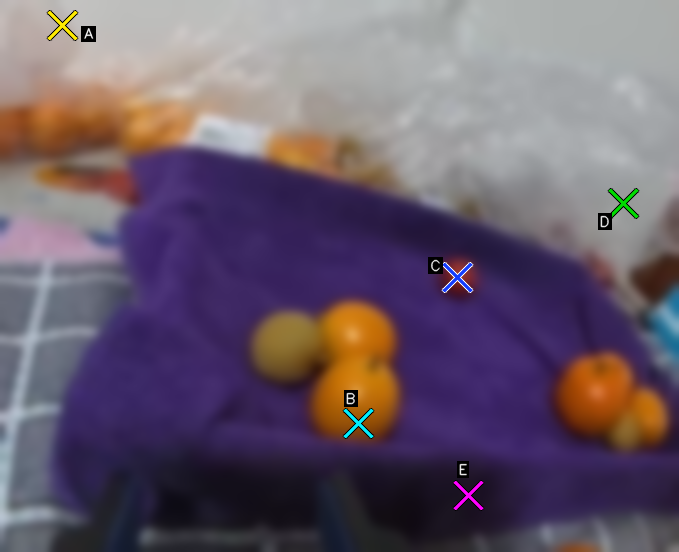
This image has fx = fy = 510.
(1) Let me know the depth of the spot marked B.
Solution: Around 16.2 cm.
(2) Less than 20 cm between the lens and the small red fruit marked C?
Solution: no
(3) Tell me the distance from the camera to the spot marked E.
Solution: Somewhere near 15.5 cm.
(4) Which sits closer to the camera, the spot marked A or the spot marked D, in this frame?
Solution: Pretty sure it's the spot marked A.
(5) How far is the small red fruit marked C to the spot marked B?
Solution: I get 17.0 cm.
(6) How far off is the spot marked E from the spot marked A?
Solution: Approximately 32.5 cm.
